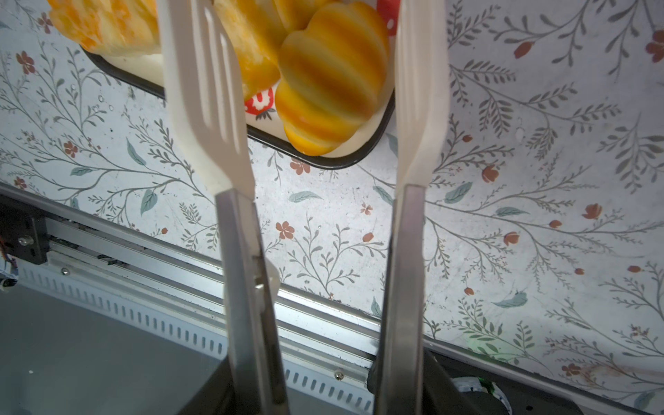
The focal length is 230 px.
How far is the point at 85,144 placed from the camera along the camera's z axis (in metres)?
0.234

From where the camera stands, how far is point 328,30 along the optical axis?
13.0 cm

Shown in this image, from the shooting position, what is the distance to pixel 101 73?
0.691 ft

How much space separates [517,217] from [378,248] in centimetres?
11.4

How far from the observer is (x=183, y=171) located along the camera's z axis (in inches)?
8.85

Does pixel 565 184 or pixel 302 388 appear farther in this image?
pixel 302 388

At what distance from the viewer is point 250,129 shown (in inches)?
7.41

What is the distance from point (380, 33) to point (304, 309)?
0.240m

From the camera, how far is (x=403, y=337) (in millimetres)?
59

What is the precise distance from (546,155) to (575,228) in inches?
2.48

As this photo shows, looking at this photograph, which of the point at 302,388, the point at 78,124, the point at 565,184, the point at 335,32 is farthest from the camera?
the point at 302,388

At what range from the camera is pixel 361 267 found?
22.4 cm

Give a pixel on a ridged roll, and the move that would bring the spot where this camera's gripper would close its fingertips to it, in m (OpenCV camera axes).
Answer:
(331, 79), offset (0.002, -0.116, 0.038)

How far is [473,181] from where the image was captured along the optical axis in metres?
0.185

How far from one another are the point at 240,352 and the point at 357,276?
17.5 centimetres

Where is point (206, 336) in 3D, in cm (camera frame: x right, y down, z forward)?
(-15.0, 15.3, 28.2)

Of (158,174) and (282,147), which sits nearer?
(282,147)

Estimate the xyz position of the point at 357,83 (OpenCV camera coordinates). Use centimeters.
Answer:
(1.6, -6.5, 13.5)
